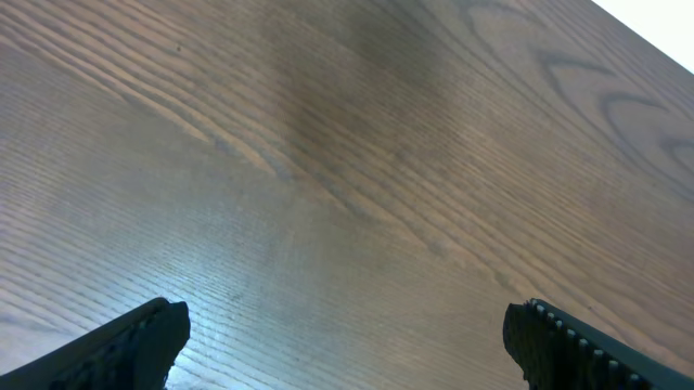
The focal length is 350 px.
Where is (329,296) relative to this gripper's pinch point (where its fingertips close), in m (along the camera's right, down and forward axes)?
(-0.018, 0.058, 0.227)

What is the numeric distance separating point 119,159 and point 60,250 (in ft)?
0.275

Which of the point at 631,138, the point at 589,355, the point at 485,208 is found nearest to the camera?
the point at 589,355

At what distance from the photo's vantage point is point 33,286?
0.883 feet

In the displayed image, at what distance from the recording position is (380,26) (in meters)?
0.348

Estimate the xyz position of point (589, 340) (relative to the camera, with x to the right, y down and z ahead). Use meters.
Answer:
(0.049, 0.030, 0.071)

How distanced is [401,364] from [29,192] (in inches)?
13.65

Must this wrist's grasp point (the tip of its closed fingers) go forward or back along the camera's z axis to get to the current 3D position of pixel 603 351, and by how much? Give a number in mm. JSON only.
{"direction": "back", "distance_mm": 28}

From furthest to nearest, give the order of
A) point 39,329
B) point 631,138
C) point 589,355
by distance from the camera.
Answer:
point 631,138 > point 39,329 > point 589,355

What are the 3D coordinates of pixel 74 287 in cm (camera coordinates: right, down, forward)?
(-21.8, 7.3, 27.5)

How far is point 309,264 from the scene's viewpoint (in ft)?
1.048

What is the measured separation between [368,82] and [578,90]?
253mm

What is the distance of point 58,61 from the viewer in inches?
11.06

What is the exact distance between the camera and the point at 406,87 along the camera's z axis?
1.152 ft

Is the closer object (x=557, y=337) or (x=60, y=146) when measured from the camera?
(x=557, y=337)

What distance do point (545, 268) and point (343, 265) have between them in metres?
0.224

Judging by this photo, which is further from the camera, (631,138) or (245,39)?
(631,138)

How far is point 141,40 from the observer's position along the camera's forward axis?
29.6 centimetres

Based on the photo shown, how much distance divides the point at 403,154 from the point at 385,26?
0.424 ft

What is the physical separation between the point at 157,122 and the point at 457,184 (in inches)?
11.14

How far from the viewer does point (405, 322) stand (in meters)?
0.338

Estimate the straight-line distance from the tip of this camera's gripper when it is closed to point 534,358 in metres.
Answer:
0.049

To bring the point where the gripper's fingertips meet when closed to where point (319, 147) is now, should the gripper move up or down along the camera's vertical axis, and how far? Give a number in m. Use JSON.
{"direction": "up", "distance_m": 0.078}

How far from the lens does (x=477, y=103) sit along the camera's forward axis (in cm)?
36.9

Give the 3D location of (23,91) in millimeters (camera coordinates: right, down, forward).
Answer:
(-257, -82, 274)

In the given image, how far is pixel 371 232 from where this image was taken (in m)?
0.334

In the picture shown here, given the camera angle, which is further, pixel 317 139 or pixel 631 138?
pixel 631 138
